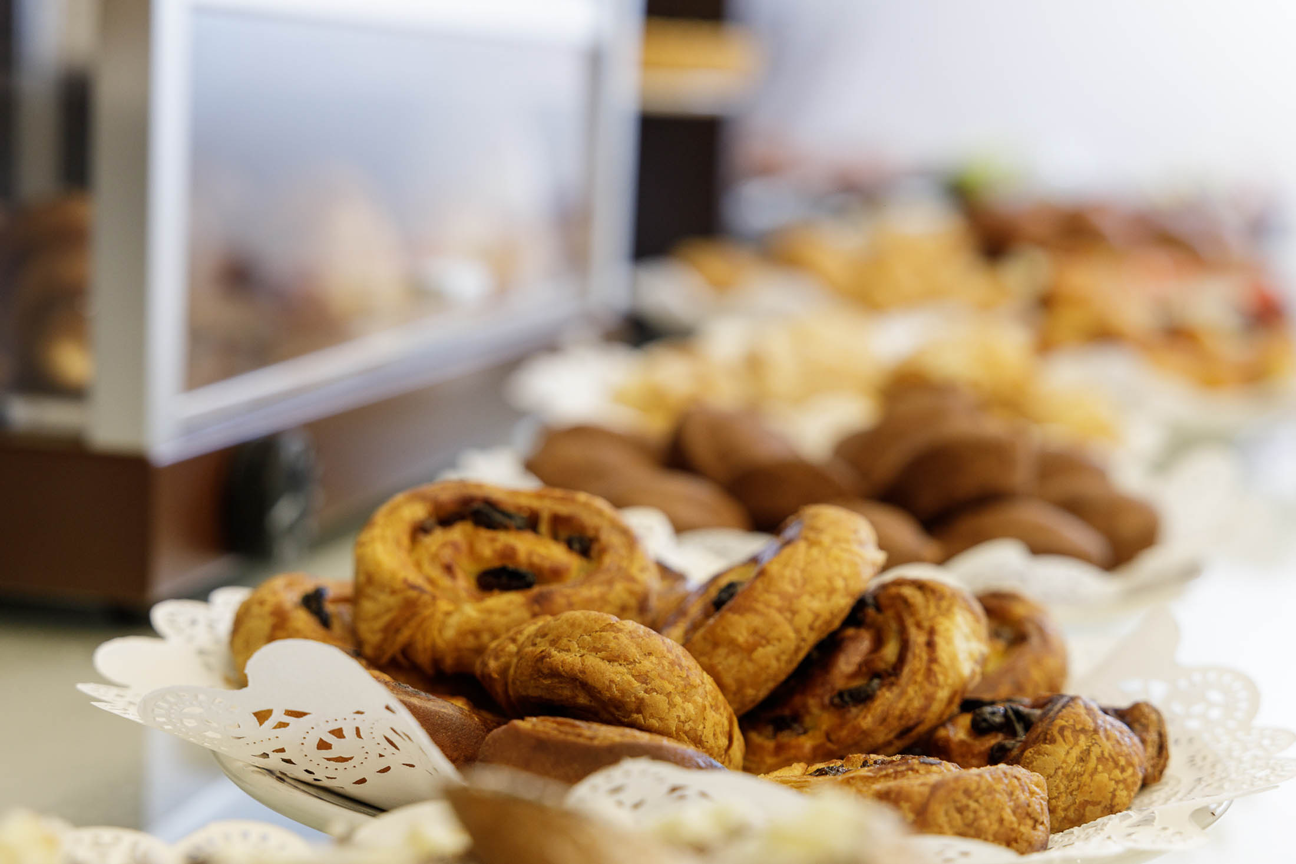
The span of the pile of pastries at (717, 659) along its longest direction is 237 mm.
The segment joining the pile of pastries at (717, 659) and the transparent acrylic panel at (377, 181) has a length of 469 mm.
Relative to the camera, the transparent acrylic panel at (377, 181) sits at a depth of 936 mm.
